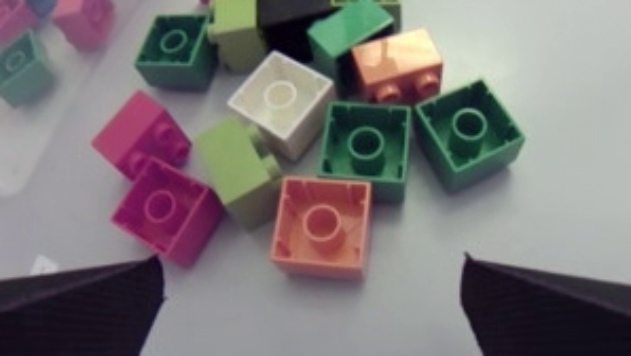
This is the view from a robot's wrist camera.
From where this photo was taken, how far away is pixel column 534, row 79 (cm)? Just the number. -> 20.0
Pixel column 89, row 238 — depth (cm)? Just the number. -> 20.2
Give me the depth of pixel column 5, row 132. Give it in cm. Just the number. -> 19.8
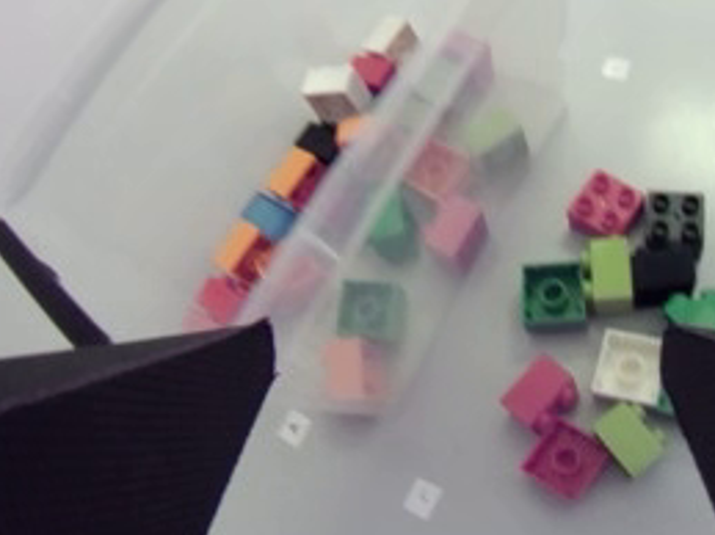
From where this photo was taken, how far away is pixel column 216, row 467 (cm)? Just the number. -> 9.1
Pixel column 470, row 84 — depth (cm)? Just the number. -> 24.3
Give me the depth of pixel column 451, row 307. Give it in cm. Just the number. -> 34.1
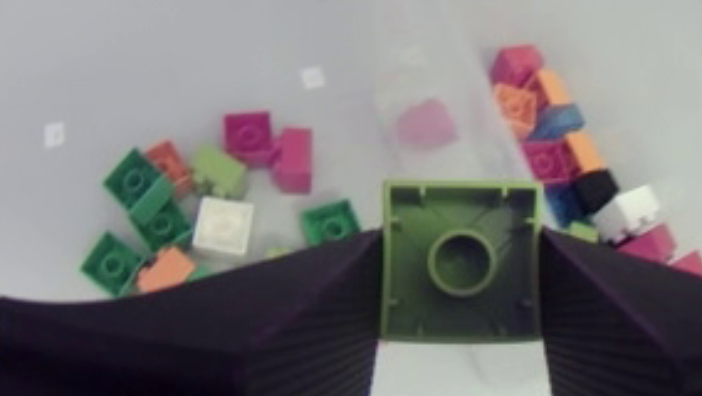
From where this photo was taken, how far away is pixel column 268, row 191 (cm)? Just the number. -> 36.7
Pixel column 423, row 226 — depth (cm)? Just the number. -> 10.7
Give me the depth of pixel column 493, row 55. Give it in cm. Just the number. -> 41.5
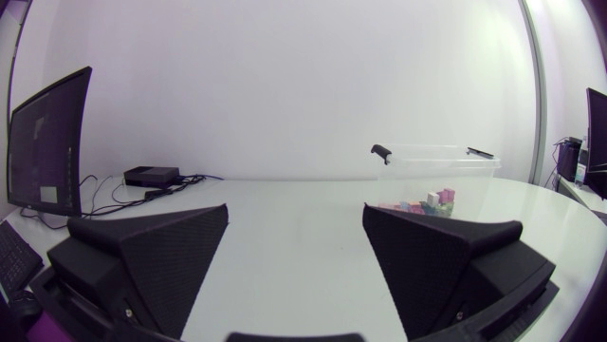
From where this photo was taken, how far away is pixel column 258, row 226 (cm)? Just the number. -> 47.3
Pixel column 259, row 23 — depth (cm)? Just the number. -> 70.3
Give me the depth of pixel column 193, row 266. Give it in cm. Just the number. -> 6.7
